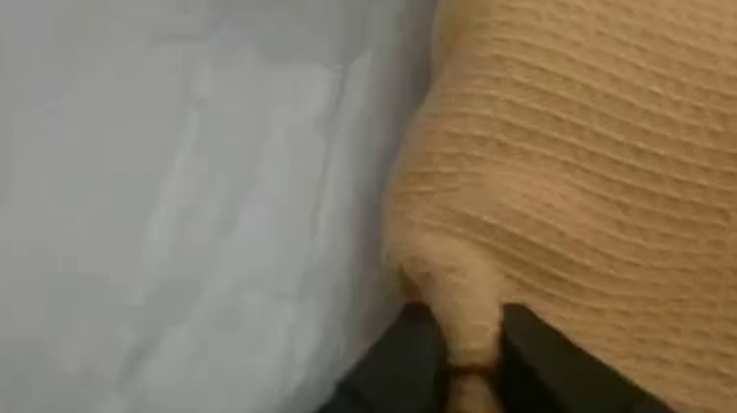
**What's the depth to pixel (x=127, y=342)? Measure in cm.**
About 9.6 cm.

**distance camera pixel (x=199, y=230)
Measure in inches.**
I'd estimate 4.2 in.

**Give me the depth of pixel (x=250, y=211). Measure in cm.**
It's about 11.1 cm away.

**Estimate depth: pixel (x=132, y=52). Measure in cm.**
Roughly 11.6 cm.

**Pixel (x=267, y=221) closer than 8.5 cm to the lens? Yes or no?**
No.

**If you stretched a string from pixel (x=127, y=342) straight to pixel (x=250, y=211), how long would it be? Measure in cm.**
Just about 2.8 cm.

